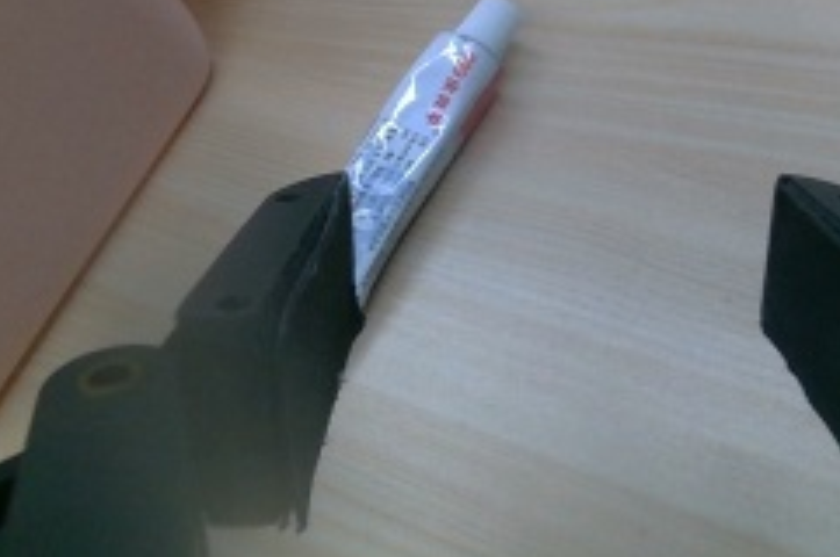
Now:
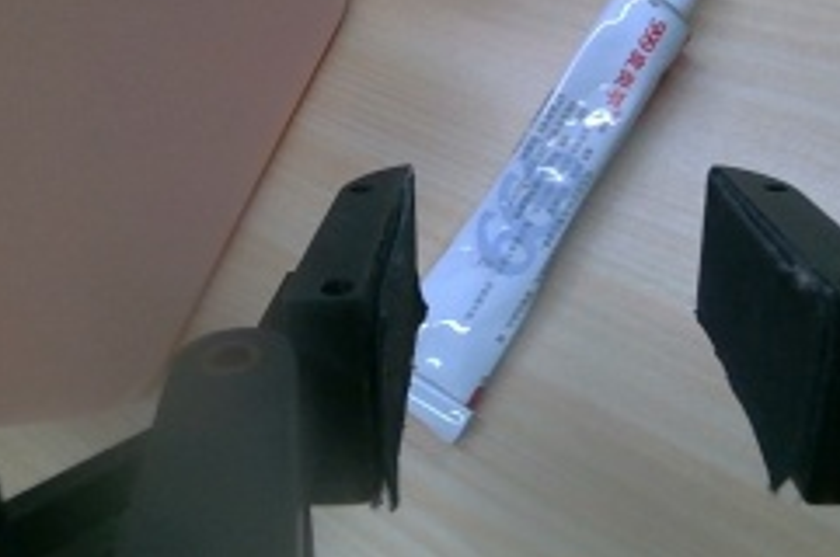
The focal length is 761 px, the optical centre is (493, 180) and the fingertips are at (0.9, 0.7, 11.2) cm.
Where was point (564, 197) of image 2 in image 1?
[391, 210]
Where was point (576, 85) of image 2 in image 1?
[401, 111]
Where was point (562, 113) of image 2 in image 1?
[388, 133]
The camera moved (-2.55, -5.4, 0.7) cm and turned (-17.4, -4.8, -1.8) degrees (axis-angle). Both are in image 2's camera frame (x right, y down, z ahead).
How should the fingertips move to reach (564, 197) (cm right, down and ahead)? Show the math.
Same point in image 1: (391, 210)
Lens distortion: small
Corrected for the turn = (391, 210) rotated by (17.4, 4.8, 1.8) degrees = (456, -28)
Shift in y = -28 - 197 = -225 px
Pixels from centre = -28 - 180 = -208 px
Depth = (focal length * move down - pixels from centre * move ahead) / shift = (761 * (-5.4) - (-208) * 0.7) / (-225) = (-4109.4 - (-145.6)) / (-225) = -3963.8 / (-225) = 17.6 cm
Right of the camera = (x - centre x) * depth / focal length = (564 - 493) * 17.6 / 761 = 1.6 cm
Down from the camera = (y - centre y) * depth / focal length = (197 - 180) * 17.6 / 761 = 0.4 cm
Offset = (right, down, depth) - fingertips = (1.6, 0.4, 17.6) - (0.9, 0.7, 11.2) = (0.7, -0.3, 6.4) cm
Would closing now pinch that exact spot? no
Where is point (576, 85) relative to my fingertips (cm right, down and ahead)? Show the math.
Same point in image 1: (401, 111)
Lens distortion: small
Corrected for the turn = (401, 111) rotated by (17.4, 4.8, 1.8) degrees = (467, -137)
Shift in y = -137 - 85 = -222 px
Pixels from centre = -137 - 180 = -317 px
Depth = (focal length * move down - pixels from centre * move ahead) / shift = (761 * (-5.4) - (-317) * 0.7) / (-222) = (-4109.4 - (-221.9)) / (-222) = -3887.5 / (-222) = 17.5 cm
Right of the camera = (x - centre x) * depth / focal length = (576 - 493) * 17.5 / 761 = 1.9 cm
Down from the camera = (y - centre y) * depth / focal length = (85 - 180) * 17.5 / 761 = -2.2 cm
Offset = (right, down, depth) - fingertips = (1.9, -2.2, 17.5) - (0.9, 0.7, 11.2) = (1.0, -2.9, 6.3) cm
Would closing now pinch that exact spot? no
